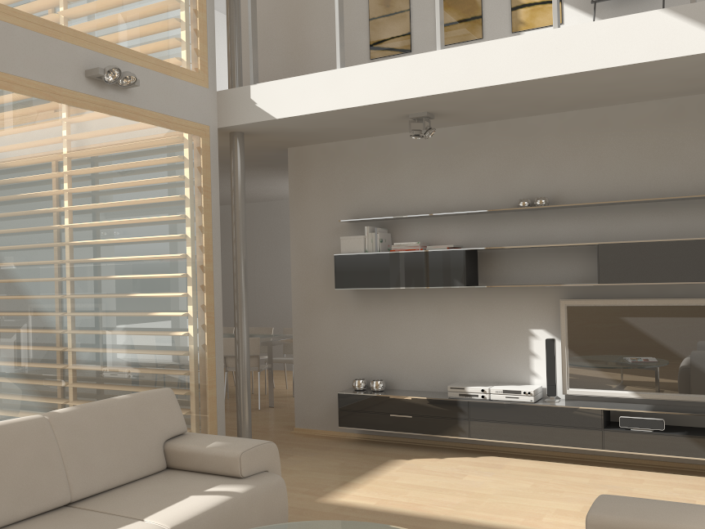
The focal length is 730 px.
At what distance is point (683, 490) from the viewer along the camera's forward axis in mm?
4754

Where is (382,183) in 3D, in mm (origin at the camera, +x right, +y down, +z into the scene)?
(264, -716, 6424)

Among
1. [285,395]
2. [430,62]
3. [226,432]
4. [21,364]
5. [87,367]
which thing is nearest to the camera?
[21,364]

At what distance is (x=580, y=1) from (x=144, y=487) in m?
4.66

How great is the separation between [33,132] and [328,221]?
2.90 meters

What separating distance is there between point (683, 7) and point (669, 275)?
178 cm

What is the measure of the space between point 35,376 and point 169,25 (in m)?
2.76

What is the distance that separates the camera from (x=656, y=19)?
4330mm

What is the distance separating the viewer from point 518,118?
5.84 metres

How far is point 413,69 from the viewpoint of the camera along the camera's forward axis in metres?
5.08

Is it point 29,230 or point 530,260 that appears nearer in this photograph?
point 29,230

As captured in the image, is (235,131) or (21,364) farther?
(235,131)

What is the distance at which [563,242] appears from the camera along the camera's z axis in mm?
5670

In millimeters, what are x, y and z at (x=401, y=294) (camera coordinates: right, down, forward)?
(425, 265, 6335)

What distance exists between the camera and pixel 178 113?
5511mm

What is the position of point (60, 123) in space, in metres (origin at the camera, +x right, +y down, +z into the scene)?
(-1.83, -0.89, 4.56)

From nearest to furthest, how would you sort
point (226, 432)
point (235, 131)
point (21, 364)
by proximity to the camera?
point (21, 364) → point (235, 131) → point (226, 432)

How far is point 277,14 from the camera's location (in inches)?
274

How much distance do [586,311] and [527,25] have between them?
231 cm

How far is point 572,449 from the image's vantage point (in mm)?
5632

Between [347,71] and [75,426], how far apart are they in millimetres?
3135

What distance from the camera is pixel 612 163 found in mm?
5495

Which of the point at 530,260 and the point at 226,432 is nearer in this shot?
the point at 530,260
